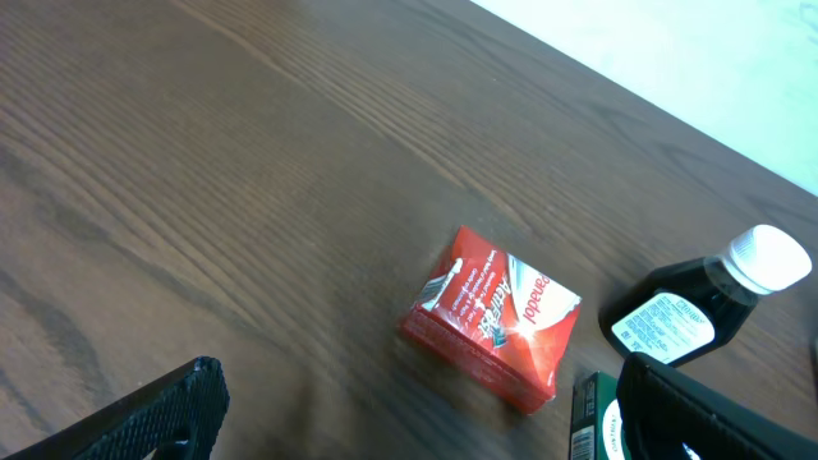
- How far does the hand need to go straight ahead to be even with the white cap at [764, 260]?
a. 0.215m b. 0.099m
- b
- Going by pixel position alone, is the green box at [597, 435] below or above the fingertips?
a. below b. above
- a
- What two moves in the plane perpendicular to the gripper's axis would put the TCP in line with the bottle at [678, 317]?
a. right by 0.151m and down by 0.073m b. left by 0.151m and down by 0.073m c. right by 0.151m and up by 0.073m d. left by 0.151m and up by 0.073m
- a
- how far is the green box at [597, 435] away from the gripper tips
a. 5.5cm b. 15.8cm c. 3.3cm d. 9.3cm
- b
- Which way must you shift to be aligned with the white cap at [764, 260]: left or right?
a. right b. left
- a
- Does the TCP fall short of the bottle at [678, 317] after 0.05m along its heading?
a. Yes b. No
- a
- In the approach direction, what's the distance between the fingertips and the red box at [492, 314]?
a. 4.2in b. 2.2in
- a
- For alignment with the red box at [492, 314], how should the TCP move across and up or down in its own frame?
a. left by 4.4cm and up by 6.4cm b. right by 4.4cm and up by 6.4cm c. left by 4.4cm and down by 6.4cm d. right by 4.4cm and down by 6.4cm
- d
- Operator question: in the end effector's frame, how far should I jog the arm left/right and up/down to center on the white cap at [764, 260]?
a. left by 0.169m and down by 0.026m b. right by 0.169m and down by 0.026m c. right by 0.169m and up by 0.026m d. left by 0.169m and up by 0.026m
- b
